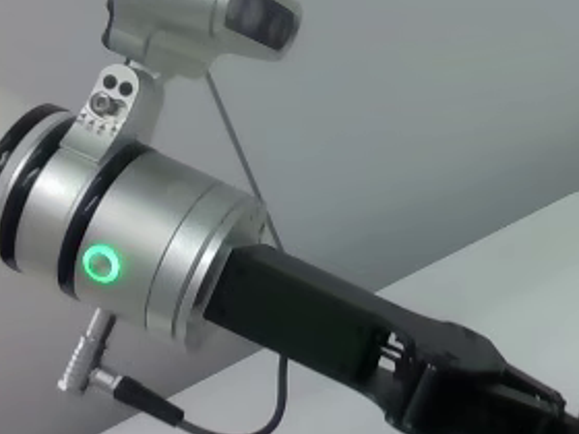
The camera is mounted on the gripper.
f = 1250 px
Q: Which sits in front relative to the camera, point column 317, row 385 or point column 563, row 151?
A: point column 317, row 385
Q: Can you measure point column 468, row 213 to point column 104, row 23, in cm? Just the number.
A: 28.6
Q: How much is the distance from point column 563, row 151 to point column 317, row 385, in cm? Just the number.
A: 29.6
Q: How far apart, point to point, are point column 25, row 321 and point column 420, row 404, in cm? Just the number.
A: 47.3
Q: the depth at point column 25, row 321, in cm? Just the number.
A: 85.0
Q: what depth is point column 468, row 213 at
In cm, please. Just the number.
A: 89.9
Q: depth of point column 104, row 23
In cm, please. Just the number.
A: 82.1
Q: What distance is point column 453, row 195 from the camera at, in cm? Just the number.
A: 89.3
